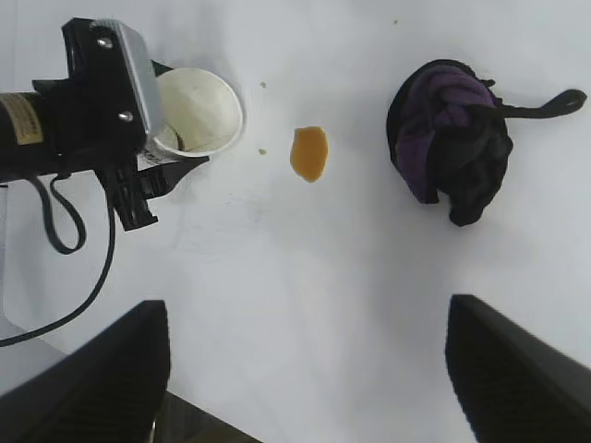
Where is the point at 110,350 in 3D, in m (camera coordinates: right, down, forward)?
(-0.036, 0.027, 0.092)

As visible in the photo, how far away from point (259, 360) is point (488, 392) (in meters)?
0.35

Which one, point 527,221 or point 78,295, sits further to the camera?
point 78,295

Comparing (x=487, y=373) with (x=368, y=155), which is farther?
(x=368, y=155)

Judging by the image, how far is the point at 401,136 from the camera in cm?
32.7

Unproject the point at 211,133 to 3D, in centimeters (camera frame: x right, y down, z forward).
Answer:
(-8.4, -7.5, 45.8)

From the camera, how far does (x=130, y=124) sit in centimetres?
30.1

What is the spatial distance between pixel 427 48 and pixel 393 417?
10.82 inches

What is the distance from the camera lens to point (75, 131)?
298mm

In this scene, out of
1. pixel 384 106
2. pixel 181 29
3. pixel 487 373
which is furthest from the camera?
pixel 181 29

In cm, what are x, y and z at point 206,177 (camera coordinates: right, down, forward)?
(-9.4, -3.4, 48.3)

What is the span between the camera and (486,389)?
0.10 metres

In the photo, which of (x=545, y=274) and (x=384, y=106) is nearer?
(x=545, y=274)

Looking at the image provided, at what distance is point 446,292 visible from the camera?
336mm

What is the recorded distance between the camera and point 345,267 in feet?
1.26

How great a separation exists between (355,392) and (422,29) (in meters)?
0.28

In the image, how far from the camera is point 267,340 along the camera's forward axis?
1.391 feet

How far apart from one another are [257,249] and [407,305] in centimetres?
15.2

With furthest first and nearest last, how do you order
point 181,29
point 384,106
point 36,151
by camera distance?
point 181,29 → point 384,106 → point 36,151

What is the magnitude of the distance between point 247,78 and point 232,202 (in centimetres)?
12.1

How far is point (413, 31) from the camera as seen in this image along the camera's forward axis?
1.188 ft

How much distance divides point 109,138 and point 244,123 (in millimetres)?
173

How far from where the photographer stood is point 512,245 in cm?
31.3
